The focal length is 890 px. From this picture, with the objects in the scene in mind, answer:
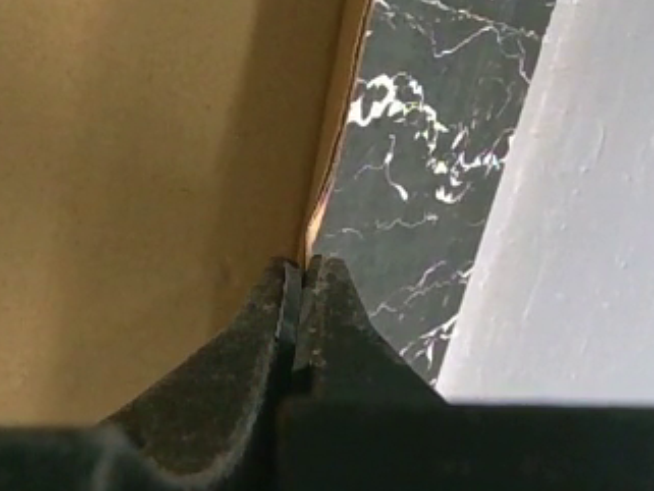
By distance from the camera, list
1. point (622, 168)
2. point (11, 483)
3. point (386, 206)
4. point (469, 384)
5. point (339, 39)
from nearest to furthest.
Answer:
point (11, 483) < point (339, 39) < point (386, 206) < point (622, 168) < point (469, 384)

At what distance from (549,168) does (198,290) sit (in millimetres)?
447

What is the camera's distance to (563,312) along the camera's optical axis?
58.5cm

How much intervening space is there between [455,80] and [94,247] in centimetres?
33.5

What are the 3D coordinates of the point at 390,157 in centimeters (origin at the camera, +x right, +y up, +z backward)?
(3.2, 4.5, -44.9)

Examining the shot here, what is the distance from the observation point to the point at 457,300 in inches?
23.13

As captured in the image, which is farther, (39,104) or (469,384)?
(469,384)

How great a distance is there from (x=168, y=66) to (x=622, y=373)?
474 millimetres

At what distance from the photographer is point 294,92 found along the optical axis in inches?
6.18

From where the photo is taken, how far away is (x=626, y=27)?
1.780 ft

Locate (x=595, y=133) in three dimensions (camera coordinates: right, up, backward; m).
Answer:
(0.173, 0.072, -0.560)

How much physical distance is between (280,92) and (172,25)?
0.024 m

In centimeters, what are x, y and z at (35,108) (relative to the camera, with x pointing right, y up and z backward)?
(-5.5, 2.6, -16.7)

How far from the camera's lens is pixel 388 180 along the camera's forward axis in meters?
0.455

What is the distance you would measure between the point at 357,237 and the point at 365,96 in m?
0.079

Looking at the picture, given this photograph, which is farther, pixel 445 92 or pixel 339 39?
pixel 445 92

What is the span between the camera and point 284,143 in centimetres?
15.9

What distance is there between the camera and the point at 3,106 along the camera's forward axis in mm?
167

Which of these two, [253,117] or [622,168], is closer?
[253,117]

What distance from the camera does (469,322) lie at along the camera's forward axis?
0.609 metres

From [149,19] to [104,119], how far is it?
2.1cm

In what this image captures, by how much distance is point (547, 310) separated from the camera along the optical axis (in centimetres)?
59.1

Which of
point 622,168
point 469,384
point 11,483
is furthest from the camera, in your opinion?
point 469,384
